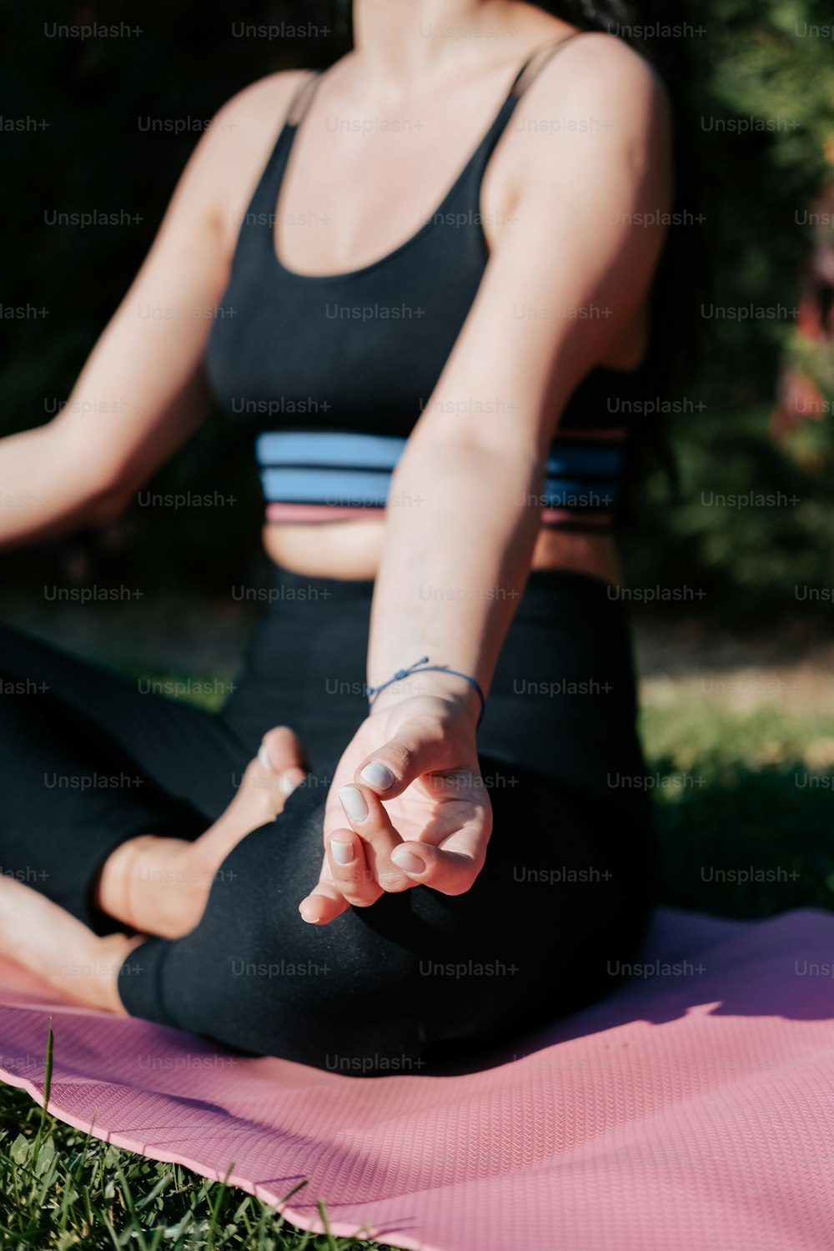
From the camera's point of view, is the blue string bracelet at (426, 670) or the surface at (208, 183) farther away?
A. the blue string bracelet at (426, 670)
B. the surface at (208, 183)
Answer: B. the surface at (208, 183)
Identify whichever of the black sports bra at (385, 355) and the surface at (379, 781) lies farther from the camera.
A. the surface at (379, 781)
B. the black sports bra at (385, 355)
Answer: B. the black sports bra at (385, 355)
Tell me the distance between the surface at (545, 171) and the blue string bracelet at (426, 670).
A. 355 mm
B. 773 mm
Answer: A. 355 mm
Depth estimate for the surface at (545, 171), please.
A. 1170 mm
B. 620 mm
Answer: A. 1170 mm
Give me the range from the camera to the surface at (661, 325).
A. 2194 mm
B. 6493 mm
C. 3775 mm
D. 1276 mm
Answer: D. 1276 mm
